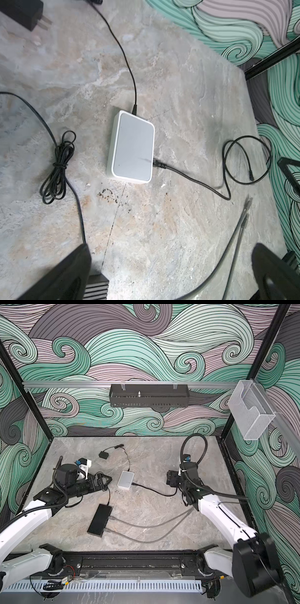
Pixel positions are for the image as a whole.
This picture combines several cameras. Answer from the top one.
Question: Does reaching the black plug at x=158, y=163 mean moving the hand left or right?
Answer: Left

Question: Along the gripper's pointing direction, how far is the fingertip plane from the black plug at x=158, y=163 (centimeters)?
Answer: Approx. 21.4 centimeters

